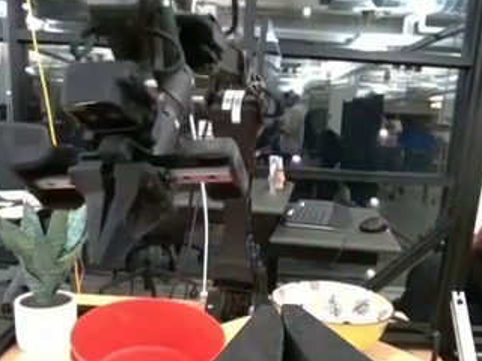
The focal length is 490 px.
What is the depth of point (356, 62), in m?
3.48
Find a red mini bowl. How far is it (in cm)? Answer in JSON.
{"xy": [146, 342], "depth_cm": 44.4}
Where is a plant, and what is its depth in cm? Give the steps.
Location: (45, 250)
Edge pixels: (40, 221), (40, 304)
Size in pixels = 304 - 221 = 83 px
True size ≈ 13.8 cm
Distance = focal length × true size / size in pixels = 490 × 13.8 / 83 = 81.5 cm
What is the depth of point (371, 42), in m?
3.67
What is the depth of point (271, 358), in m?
0.08
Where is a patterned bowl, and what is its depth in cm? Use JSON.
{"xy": [347, 306], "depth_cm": 53.3}
